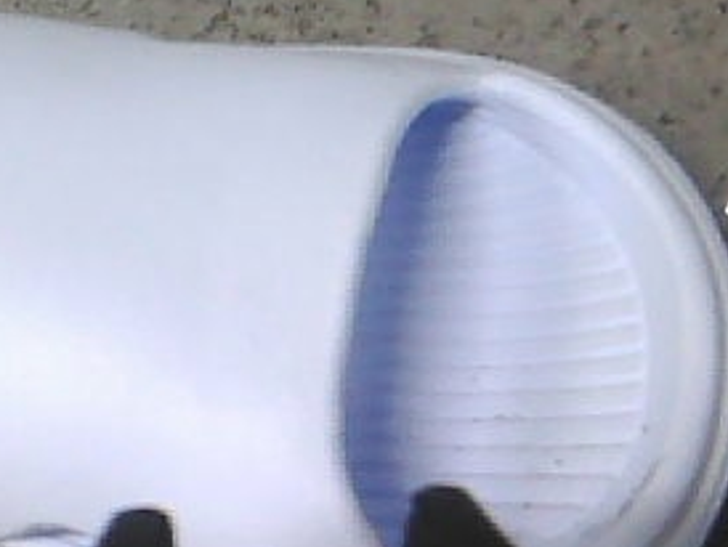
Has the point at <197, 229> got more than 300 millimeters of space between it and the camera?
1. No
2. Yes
1. No
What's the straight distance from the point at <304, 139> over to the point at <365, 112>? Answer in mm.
10 millimeters
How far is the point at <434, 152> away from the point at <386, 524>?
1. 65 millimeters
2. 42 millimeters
1. 65 millimeters
